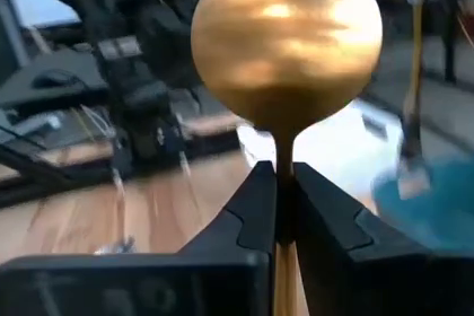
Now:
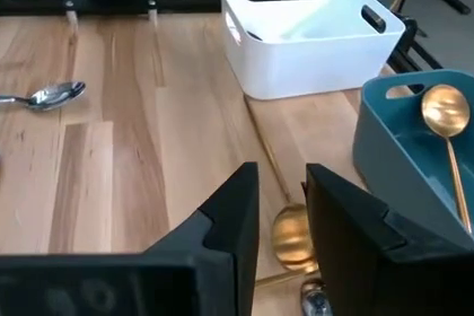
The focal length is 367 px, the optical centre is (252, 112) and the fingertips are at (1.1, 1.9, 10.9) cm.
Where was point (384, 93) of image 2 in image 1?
[396, 191]
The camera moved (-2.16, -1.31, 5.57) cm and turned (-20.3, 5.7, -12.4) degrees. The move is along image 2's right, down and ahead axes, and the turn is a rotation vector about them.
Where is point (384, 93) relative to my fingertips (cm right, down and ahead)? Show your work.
Same point in image 1: (396, 191)
Lens distortion: small
Without the rotation = (396, 191) rotated by (20.3, -5.7, 12.4) degrees = (347, 84)
Disparity in x = 347 - 384 = -37 px
Pixels from centre = 347 - 252 = 95 px
Depth = (focal length · move right - pixels from centre · move ahead) / disparity = (367 · (-2.16) - 95 · 5.57) / (-37) = (-792.72 - 529.15) / (-37) = -1321.87 / (-37) = 35.7 cm
Right of the camera = (x - centre x) · depth / focal length = (384 - 252) · 35.7 / 367 = 12.8 cm
Down from the camera = (y - centre y) · depth / focal length = (93 - 112) · 35.7 / 367 = -1.8 cm
Offset = (right, down, depth) - fingertips = (12.8, -1.8, 35.7) - (1.1, 1.9, 10.9) = (11.7, -3.7, 24.8) cm
Between the fingers? no
